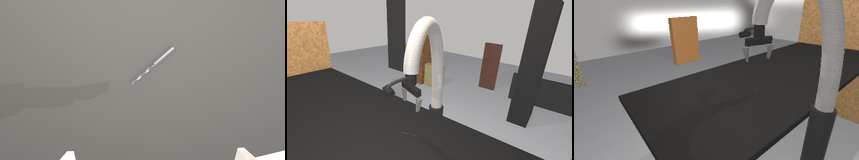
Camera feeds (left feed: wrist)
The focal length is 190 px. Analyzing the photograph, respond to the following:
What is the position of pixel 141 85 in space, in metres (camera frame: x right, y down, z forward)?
(-0.002, 0.009, 0.289)

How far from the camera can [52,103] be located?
0.985 feet

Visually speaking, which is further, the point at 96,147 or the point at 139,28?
the point at 96,147

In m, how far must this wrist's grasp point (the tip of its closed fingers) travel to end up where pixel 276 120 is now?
0.302

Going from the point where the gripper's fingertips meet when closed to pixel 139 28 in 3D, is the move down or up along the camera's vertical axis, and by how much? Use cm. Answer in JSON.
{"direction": "up", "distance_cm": 12.2}

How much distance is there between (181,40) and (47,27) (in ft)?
0.598

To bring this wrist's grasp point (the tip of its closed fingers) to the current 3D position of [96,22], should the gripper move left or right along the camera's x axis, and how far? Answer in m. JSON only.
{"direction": "left", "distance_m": 0.071}

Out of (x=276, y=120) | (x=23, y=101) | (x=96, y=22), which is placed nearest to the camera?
(x=96, y=22)

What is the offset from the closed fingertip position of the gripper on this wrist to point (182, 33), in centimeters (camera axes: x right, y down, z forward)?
(4.6, -11.7, 12.9)

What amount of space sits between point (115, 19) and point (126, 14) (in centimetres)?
1.6

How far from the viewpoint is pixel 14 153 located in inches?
13.63

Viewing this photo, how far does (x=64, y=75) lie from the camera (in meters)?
0.279

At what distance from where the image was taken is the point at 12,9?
237 millimetres

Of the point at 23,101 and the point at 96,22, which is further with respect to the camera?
the point at 23,101

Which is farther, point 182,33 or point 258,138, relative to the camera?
point 258,138

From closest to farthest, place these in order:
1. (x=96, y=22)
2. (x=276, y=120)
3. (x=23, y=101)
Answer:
(x=96, y=22) → (x=23, y=101) → (x=276, y=120)

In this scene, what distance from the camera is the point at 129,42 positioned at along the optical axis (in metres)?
0.259

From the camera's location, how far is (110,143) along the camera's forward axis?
0.341m

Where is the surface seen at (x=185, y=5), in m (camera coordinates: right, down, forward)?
(0.056, -0.097, 0.239)

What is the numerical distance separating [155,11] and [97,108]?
17.6cm

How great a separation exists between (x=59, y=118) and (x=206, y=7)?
0.283 meters

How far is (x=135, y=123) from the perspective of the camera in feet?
1.056

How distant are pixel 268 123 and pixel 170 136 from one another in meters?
0.174

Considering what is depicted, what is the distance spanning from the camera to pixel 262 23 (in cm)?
25.2

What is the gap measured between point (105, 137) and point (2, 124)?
175 mm

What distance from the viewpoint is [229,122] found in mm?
325

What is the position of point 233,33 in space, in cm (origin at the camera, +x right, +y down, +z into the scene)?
(12.5, -6.5, 25.7)
